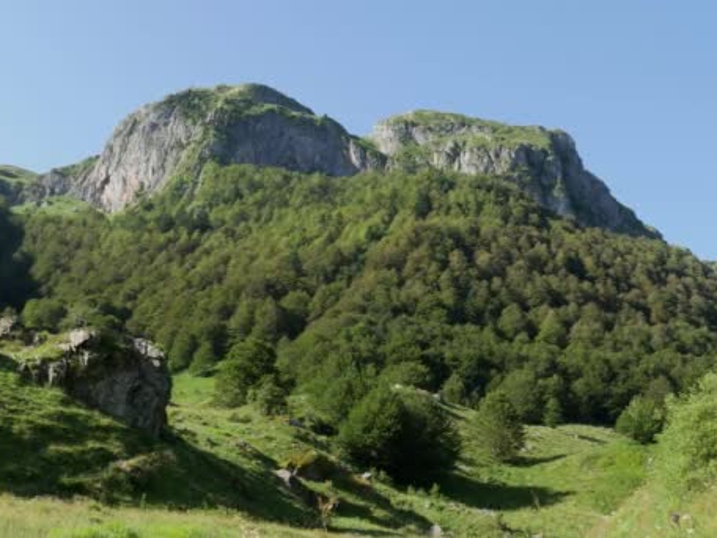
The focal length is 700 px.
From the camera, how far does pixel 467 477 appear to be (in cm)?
6325

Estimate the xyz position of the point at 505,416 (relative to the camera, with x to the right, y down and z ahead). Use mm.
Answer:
(15727, 15818, 75967)

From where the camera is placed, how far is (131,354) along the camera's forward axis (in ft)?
123

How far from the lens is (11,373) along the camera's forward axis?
106 ft

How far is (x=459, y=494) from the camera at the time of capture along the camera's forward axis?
57893 mm

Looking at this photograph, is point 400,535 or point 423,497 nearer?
point 400,535

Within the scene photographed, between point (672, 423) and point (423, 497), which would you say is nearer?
point (672, 423)

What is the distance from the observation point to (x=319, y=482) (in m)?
41.9

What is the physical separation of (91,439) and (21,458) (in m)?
3.67

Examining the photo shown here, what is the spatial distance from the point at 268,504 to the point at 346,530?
3.99 metres

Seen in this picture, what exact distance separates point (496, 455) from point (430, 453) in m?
16.1

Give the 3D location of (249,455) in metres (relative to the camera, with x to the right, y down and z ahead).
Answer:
(-6.61, 11.26, 41.69)

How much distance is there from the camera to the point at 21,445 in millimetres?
26826

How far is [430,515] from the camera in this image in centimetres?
4384

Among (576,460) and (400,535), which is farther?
(576,460)

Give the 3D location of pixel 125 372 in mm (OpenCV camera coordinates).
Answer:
(-12317, 5440, 36006)

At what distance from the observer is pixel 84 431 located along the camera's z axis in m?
29.8

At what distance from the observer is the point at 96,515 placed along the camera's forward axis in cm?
2029

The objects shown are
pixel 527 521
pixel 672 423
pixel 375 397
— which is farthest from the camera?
pixel 375 397

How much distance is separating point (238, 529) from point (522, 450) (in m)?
65.3

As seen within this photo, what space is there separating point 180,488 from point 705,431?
23.5 m

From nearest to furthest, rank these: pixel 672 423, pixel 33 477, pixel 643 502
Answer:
pixel 33 477 → pixel 643 502 → pixel 672 423

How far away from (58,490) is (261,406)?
141ft
